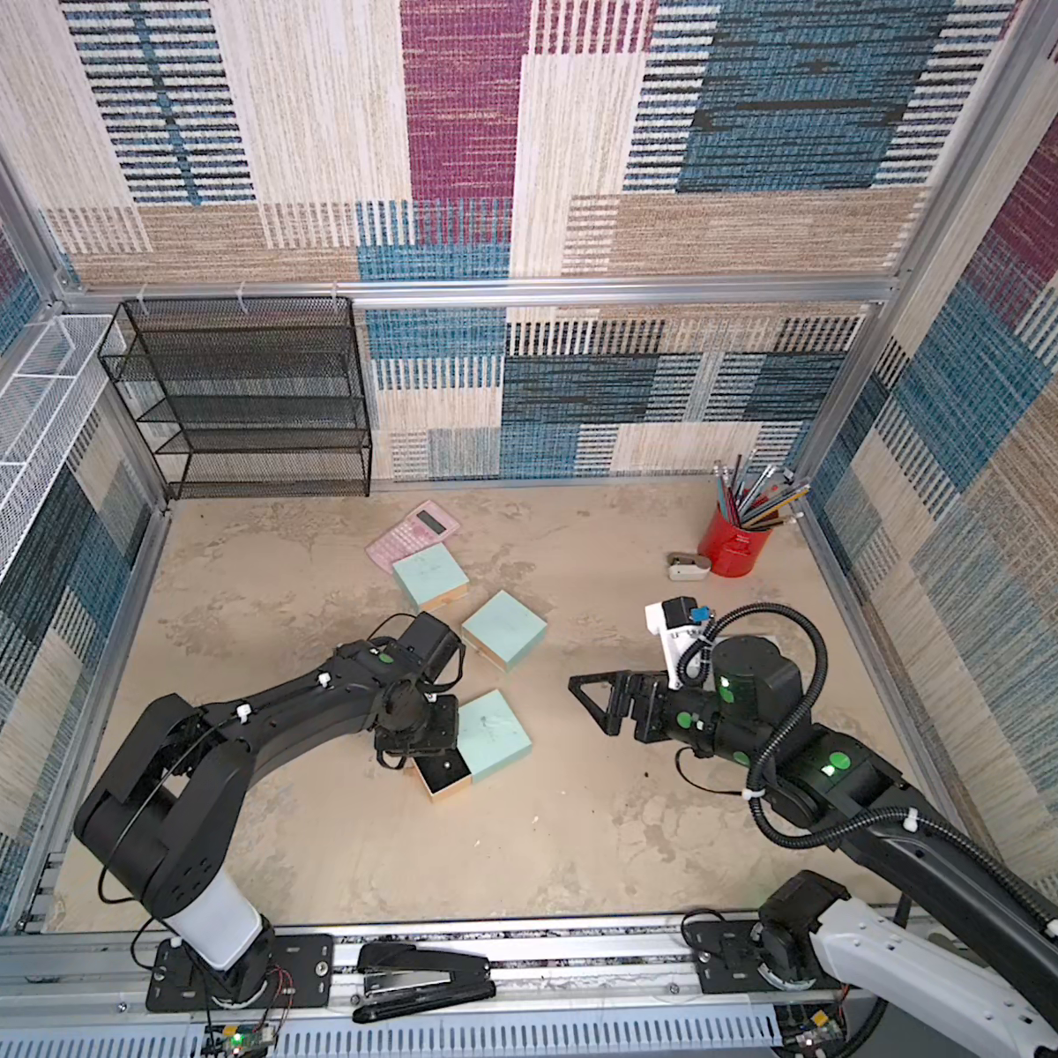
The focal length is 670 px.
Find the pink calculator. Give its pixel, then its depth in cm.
(425, 526), 114.6 cm
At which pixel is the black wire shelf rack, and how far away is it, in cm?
(224, 394), 111.9 cm
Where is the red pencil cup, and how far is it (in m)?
(730, 550), 1.039 m
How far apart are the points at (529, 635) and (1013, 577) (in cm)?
59.5
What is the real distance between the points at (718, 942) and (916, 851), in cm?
34.9
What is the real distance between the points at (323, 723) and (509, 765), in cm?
40.0
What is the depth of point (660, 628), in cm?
69.2
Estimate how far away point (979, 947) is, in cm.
47.1
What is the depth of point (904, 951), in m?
0.58
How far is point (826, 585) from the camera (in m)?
1.09
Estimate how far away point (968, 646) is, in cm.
87.4
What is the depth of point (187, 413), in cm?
113.3
